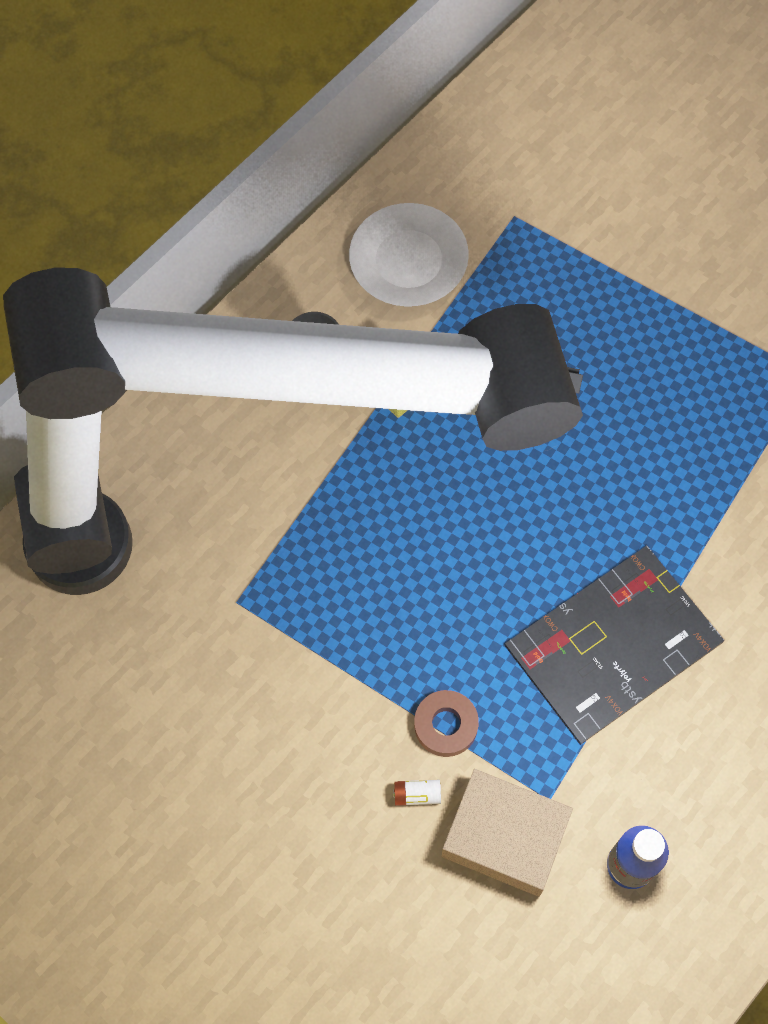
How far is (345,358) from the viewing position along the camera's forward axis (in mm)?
1320

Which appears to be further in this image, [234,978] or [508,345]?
[234,978]

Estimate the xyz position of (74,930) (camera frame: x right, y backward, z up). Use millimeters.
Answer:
(-330, -1600, -446)

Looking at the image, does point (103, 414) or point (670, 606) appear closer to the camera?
point (670, 606)

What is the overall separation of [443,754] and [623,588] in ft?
0.93

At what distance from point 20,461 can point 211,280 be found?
1.071 feet

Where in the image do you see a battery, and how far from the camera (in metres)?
[417,792], 1.623 metres

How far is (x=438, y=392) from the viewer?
133.4 cm

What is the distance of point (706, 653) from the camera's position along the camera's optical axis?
1.69m

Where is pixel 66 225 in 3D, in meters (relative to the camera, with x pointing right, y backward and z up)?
(-0.610, -2.887, 0.551)

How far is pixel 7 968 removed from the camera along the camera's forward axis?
5.205 ft

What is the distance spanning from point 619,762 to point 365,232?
0.73 m

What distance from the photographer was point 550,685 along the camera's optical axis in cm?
167.8

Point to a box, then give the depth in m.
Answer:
[507,832], 1.577 m

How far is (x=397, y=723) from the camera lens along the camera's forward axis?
1677 mm

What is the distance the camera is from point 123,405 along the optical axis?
182.8 centimetres

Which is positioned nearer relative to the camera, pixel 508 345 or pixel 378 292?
pixel 508 345

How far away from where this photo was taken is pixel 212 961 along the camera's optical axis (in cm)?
158.6

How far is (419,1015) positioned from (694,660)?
1.607ft
